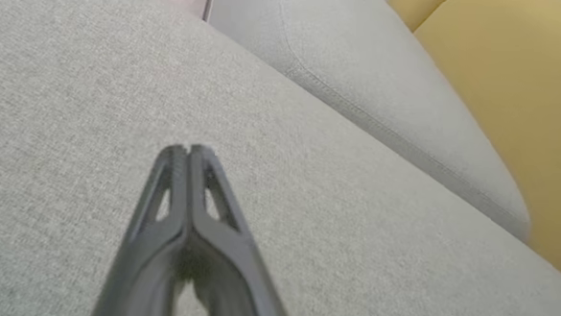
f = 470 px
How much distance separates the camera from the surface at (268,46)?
around 70.4 centimetres
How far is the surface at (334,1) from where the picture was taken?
around 92.5 centimetres
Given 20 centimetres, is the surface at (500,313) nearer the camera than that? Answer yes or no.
no
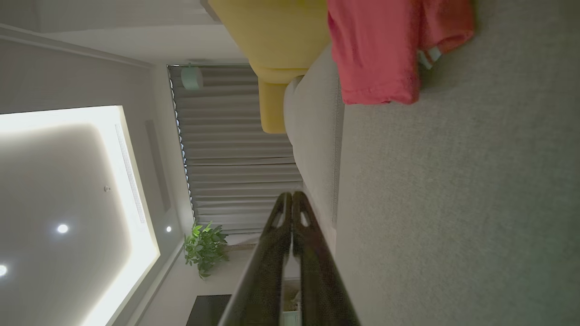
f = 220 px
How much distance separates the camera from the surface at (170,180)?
around 366.1 centimetres
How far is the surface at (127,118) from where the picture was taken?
around 271.6 centimetres
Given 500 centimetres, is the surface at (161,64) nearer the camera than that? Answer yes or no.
yes
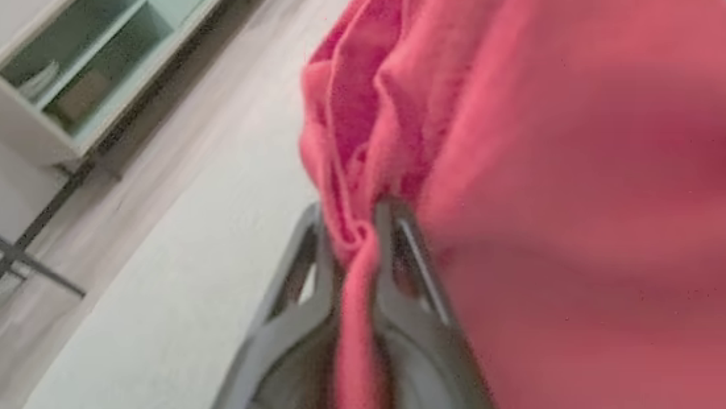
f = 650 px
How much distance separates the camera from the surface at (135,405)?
around 40.3 centimetres
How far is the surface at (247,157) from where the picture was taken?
around 58.3 centimetres
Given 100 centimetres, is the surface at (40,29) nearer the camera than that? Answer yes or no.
no
